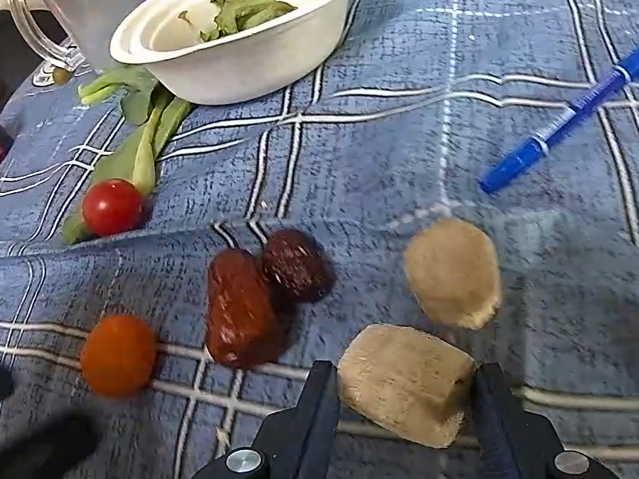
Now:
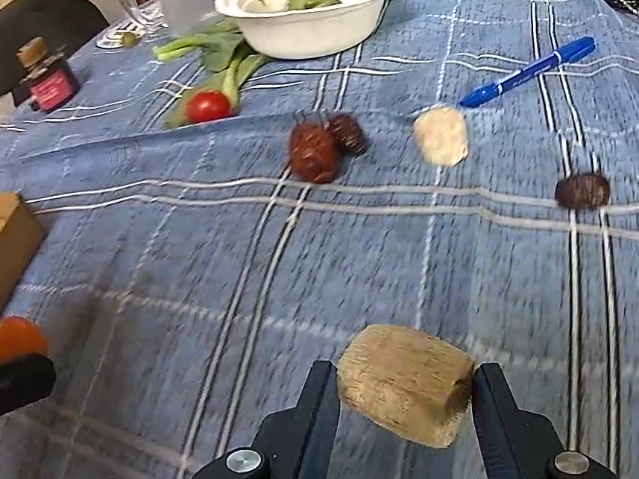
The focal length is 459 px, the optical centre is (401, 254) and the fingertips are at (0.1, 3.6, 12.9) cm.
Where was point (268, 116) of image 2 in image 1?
[183, 224]
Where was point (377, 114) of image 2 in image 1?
[342, 223]
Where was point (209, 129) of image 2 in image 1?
[111, 246]
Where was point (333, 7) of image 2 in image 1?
[271, 23]
